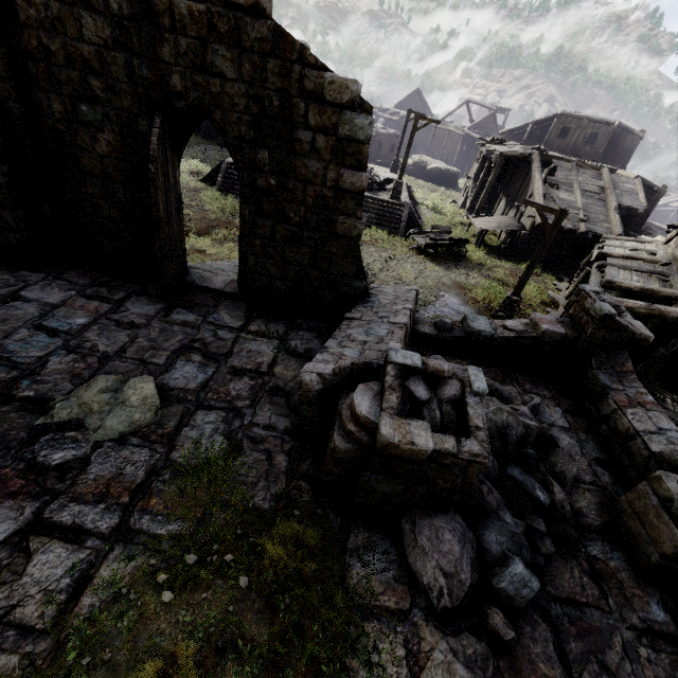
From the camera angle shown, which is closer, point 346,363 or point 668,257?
point 346,363

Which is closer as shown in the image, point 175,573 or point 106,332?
point 175,573

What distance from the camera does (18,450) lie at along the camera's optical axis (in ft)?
15.5

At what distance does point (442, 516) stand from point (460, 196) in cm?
3214

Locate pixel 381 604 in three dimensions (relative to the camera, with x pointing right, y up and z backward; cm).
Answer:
(53, -325, -415)

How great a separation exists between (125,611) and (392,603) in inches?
118

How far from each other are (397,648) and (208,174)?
24.5m

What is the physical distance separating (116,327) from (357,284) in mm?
5357

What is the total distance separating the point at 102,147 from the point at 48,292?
3356mm

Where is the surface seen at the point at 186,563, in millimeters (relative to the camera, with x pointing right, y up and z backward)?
(-1781, -2624, -3971)

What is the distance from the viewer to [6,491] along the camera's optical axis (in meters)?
4.31

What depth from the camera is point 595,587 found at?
4.81 meters

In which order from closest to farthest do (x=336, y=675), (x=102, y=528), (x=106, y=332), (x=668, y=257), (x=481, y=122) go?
(x=336, y=675) → (x=102, y=528) → (x=106, y=332) → (x=668, y=257) → (x=481, y=122)

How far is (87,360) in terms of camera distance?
6211 millimetres

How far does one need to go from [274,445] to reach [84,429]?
113 inches

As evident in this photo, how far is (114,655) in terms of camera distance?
330 centimetres

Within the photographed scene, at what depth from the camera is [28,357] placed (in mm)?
5988

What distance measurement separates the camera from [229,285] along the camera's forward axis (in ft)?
30.0

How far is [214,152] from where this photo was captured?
29.6 metres

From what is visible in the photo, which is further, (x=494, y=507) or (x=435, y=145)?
(x=435, y=145)

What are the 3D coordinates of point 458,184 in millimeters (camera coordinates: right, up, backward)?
(13876, 17946, -39469)

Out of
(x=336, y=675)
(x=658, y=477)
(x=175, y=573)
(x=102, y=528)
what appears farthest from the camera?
(x=658, y=477)

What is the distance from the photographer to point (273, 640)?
11.9 ft
